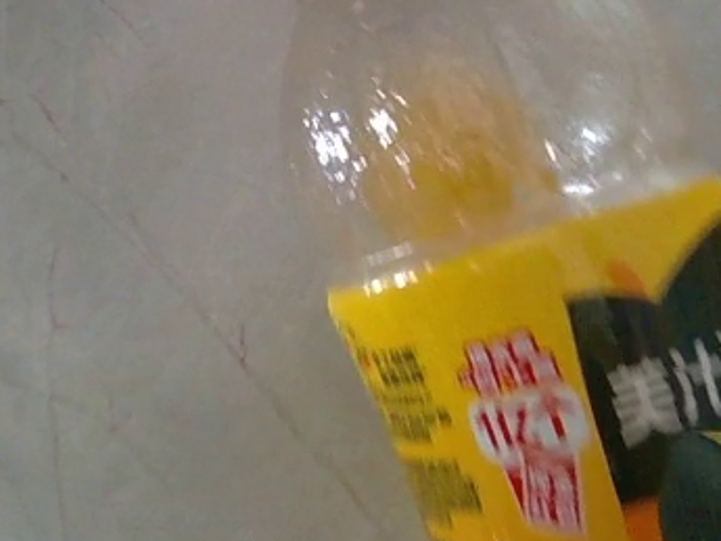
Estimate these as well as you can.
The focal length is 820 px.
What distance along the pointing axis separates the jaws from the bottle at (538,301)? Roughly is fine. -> about 2 cm
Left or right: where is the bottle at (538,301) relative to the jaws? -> right
